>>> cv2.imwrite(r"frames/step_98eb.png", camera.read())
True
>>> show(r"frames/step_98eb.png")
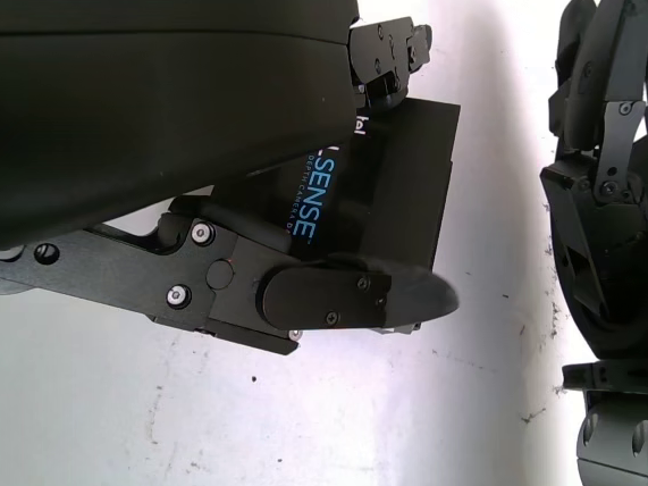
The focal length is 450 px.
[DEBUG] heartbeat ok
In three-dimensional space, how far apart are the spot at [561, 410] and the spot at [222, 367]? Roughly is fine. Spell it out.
twenty centimetres
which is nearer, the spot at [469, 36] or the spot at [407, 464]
the spot at [407, 464]
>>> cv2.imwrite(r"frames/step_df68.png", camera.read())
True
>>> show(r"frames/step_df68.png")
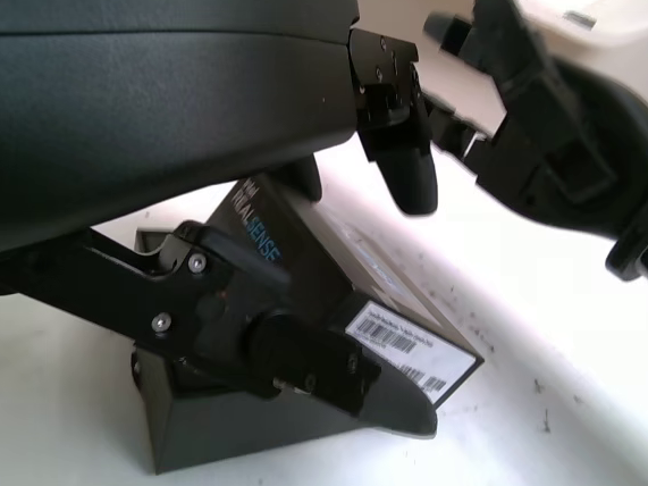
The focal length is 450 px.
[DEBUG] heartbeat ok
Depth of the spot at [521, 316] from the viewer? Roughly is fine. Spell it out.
thirty centimetres
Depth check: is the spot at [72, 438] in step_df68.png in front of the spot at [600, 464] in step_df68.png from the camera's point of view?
yep
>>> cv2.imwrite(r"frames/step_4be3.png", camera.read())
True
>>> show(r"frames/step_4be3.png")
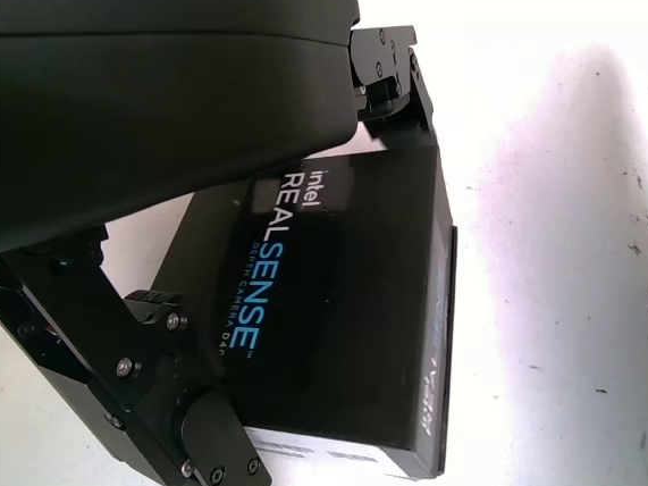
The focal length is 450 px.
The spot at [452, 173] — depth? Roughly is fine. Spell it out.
twenty-three centimetres
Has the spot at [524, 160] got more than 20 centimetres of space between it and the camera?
yep
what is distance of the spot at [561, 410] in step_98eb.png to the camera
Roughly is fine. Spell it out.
twenty-seven centimetres
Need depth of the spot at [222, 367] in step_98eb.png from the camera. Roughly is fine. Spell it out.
twenty-one centimetres
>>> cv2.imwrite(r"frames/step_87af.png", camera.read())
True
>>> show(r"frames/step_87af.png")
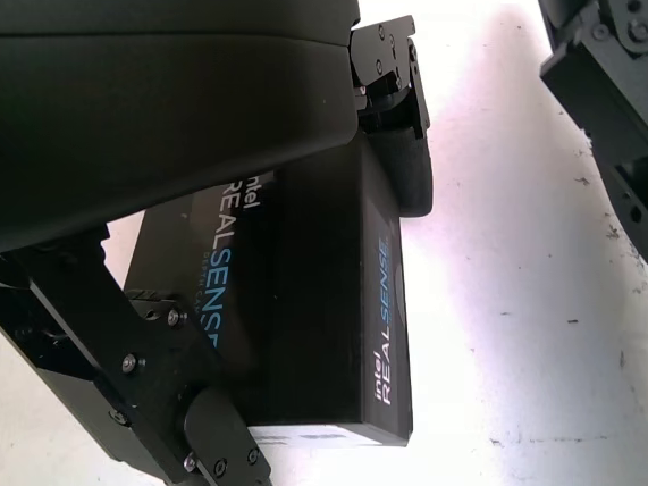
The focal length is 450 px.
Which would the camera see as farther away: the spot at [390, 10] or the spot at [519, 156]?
the spot at [390, 10]
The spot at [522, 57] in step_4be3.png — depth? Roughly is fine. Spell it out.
twenty-seven centimetres
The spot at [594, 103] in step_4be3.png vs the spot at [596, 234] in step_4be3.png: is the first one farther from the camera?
yep
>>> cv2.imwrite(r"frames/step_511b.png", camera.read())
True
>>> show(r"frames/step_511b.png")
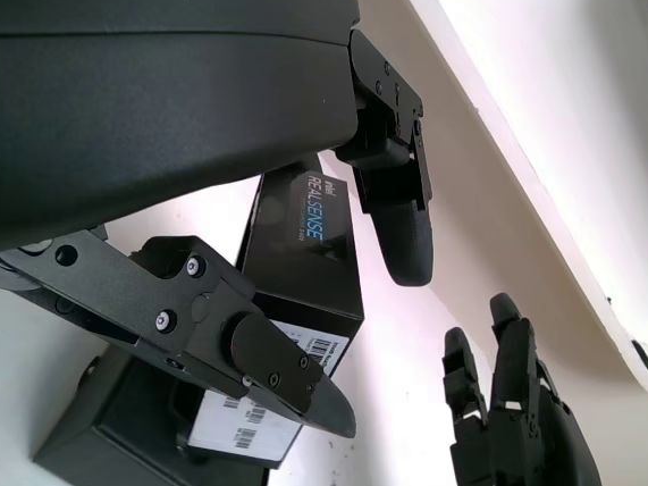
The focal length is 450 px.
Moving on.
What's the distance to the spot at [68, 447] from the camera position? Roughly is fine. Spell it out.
sixteen centimetres
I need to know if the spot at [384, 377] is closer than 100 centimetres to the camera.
yep
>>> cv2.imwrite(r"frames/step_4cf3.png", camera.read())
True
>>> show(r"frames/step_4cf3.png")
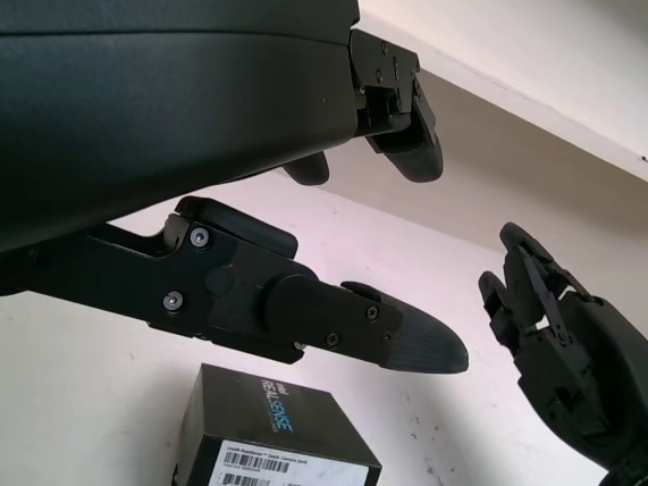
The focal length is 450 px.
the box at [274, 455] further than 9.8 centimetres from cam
yep
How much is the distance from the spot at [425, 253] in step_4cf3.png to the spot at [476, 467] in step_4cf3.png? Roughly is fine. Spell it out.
thirty-nine centimetres
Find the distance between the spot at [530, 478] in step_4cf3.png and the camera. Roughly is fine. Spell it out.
thirty-seven centimetres
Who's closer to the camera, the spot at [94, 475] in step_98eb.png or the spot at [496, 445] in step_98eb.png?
the spot at [94, 475] in step_98eb.png
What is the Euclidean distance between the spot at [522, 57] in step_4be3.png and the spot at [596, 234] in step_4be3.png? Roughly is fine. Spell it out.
twelve centimetres
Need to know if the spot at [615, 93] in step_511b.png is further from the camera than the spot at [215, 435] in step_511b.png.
yep
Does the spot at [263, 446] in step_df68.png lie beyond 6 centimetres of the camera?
yep
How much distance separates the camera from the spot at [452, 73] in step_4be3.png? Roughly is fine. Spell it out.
twenty-seven centimetres
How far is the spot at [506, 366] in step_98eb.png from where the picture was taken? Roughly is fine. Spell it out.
twenty-six centimetres
